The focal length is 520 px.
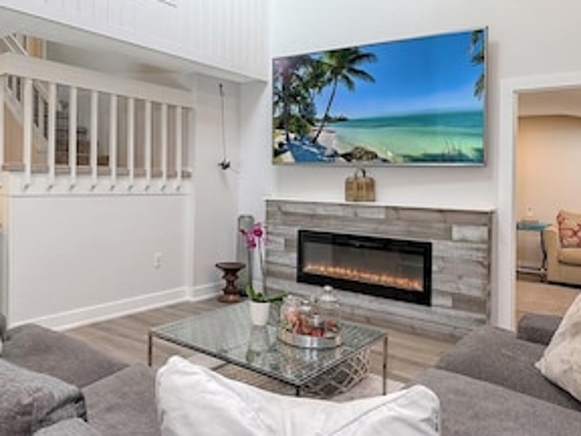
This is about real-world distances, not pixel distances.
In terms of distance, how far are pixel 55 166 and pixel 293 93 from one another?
2.32 metres

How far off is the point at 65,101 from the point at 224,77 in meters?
1.62

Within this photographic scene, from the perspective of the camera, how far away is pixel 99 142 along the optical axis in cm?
491

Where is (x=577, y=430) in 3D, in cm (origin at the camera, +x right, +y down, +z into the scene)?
(85, 64, 186)

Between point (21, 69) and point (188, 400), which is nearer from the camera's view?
point (188, 400)

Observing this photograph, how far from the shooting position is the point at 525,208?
8147mm

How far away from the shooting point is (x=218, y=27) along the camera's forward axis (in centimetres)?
447

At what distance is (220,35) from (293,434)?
414cm

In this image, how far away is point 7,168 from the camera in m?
3.53

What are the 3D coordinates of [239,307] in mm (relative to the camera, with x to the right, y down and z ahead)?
(-356, 560, 3371)

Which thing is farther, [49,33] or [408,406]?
[49,33]

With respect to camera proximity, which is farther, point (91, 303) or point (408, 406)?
point (91, 303)

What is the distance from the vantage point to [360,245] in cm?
480

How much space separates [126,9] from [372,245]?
283cm

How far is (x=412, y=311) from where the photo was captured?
14.9 ft

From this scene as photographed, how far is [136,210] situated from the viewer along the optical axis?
4520mm

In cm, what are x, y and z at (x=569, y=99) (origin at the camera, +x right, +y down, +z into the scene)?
(298, -134, 626)

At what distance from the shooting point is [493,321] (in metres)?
4.32

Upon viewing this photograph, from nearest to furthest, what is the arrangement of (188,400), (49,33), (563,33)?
(188,400) → (49,33) → (563,33)

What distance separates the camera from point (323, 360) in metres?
2.51

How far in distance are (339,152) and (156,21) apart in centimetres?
198

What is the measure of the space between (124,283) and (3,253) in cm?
115

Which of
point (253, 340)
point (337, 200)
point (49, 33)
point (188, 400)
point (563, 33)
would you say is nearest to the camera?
point (188, 400)
